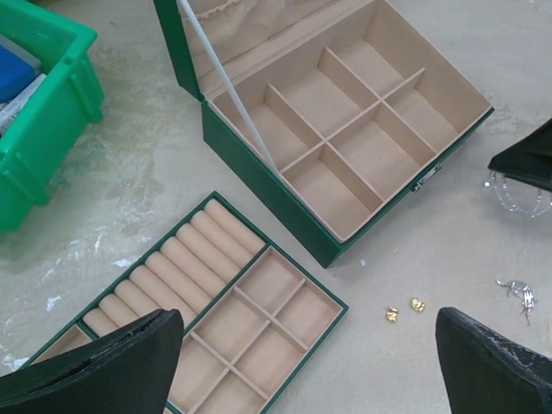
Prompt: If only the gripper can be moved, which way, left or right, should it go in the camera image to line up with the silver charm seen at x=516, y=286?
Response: Right

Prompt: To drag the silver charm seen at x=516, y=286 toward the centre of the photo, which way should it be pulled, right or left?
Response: Left

